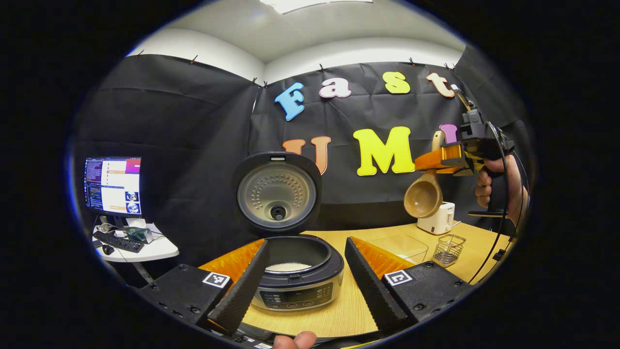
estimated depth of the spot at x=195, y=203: 71.8 centimetres
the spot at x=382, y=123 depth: 71.6 centimetres
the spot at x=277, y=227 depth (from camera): 37.2 centimetres
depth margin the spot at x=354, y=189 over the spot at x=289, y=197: 41.3 centimetres
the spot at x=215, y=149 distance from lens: 83.3 centimetres
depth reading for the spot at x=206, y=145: 77.6 centimetres
